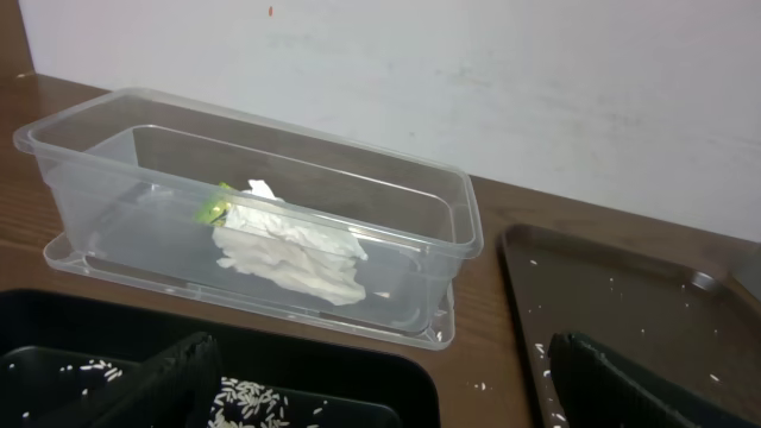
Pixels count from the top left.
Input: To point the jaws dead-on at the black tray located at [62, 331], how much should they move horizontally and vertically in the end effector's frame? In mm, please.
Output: 198 millimeters to the left, 97 millimeters down.
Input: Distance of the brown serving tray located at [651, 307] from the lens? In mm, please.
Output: Around 422 millimeters.
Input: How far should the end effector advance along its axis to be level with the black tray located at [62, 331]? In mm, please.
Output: Around 110 millimeters.
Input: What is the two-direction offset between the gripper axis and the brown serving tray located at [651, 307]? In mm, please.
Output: 297 millimeters to the right, 205 millimeters down.
